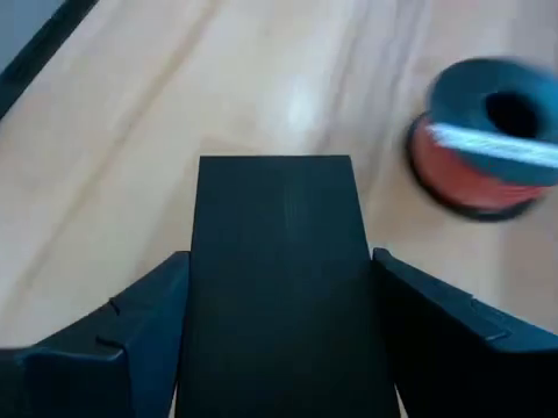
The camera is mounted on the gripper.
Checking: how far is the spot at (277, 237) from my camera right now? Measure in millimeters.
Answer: Close to 101 millimeters.
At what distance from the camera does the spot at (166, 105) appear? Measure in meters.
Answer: Depth: 0.192 meters.
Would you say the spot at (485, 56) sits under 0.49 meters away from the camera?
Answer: Yes
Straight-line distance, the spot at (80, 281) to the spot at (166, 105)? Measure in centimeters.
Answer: Roughly 9.6 centimeters in a straight line.
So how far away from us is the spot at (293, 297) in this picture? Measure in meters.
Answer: 0.093 meters or so.
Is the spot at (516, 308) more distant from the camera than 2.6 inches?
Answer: Yes
